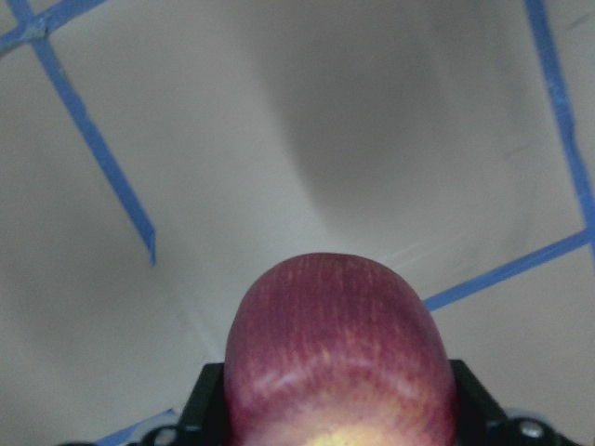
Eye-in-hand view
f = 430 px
Input: Distance from camera to the point at (338, 375): does it exceed 60 millimetres? Write 1 for yes and 0 for no.
Output: 1
Input: The point at (381, 179) — depth? No need to be exact.
Output: Roughly 249 millimetres from the viewpoint.
Input: Which is the more faraway one, the point at (26, 56) or the point at (32, 302)?
Output: The point at (32, 302), by depth.
Input: Depth of the point at (292, 235) from the viewer? No need to be exact.
Output: Looks like 257 millimetres.
Input: Find the distance between the point at (32, 302) and the point at (81, 141). No need to be exact.
Output: 107 millimetres
Input: Tell me the distance from the viewpoint to the point at (203, 232). No need to be exact.
Output: Looks like 255 millimetres.
Input: What is the depth value of the point at (81, 141)? No need to be exact.
Output: 238 millimetres.
